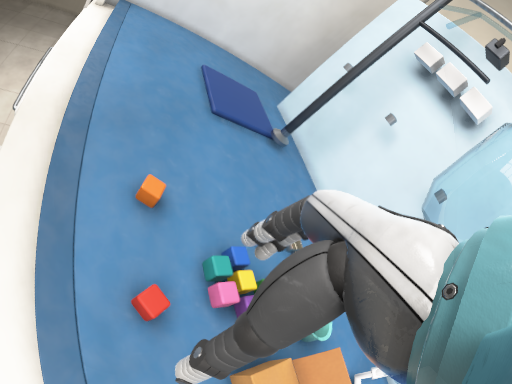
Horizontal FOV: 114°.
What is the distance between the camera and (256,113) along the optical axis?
0.956 m

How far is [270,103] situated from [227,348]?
1.217m

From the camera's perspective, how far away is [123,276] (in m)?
0.343

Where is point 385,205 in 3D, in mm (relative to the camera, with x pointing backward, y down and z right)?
(-785, 45, 434)

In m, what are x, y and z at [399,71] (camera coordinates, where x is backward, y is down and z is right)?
(-0.795, -0.457, 0.544)

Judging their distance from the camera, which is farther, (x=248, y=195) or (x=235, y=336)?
(x=248, y=195)

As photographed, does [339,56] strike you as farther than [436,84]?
Yes

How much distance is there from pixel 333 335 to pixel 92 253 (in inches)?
23.50

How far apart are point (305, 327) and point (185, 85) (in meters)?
0.826

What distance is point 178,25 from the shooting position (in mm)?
1031

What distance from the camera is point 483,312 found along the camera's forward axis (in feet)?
0.095

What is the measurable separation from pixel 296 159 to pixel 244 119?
11.42 inches

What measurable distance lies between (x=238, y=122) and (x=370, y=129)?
1.582 ft

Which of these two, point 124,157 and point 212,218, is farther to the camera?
point 212,218

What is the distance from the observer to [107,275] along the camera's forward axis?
0.325 metres

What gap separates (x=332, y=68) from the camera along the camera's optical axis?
1028 millimetres

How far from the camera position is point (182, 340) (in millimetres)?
346

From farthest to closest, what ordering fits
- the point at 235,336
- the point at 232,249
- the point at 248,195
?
the point at 248,195 > the point at 232,249 > the point at 235,336

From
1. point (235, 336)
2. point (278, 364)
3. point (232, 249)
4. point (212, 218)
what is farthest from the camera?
point (212, 218)

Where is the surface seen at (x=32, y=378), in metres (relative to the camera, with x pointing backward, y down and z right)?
(-0.187, 0.257, -0.308)

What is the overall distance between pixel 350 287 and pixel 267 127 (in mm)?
923

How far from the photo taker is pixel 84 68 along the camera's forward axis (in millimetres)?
491

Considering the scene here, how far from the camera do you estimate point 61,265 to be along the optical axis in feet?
0.920
